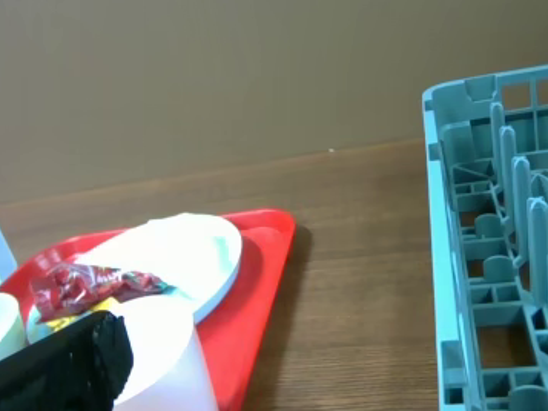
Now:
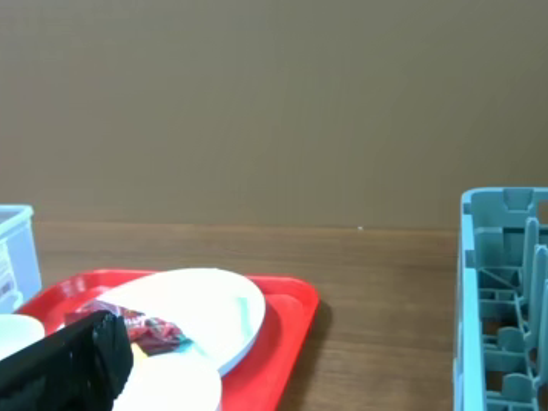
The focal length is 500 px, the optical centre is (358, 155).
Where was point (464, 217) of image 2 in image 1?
[426, 113]
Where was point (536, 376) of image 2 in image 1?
[517, 256]
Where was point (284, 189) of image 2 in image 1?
[247, 125]
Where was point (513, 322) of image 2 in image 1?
[491, 210]
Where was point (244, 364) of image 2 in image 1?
[228, 298]
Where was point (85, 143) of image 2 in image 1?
[31, 115]
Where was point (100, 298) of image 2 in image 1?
[74, 262]
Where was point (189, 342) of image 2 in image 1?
[171, 288]
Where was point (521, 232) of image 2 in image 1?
[488, 121]
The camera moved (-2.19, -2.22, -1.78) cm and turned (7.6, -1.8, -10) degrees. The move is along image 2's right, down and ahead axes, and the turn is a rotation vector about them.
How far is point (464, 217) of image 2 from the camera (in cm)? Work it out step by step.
Same point in image 1: (426, 113)
Lens distortion: small
Without the rotation = (426, 113) rotated by (-7.6, 1.8, 10) degrees = (442, 193)
Shift in y = 193 - 217 = -24 px
Pixels from centre = 193 - 155 = 38 px
Depth = (focal length * move down - pixels from centre * move ahead) / shift = (500 * (-2.22) - 38 * (-1.78)) / (-24) = (-1110 - (-67.64)) / (-24) = -1042.36 / (-24) = 43.4 cm
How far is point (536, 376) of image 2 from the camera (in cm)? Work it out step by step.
Same point in image 1: (517, 256)
Lens distortion: small
Without the rotation = (517, 256) rotated by (-7.6, 1.8, 10) degrees = (514, 358)
Shift in x = 514 - 536 = -22 px
Pixels from centre = 514 - 358 = 156 px
Depth = (focal length * move right - pixels from centre * move ahead) / shift = (500 * (-2.19) - 156 * (-1.78)) / (-22) = (-1095 - (-277.68)) / (-22) = -817.32 / (-22) = 37.2 cm
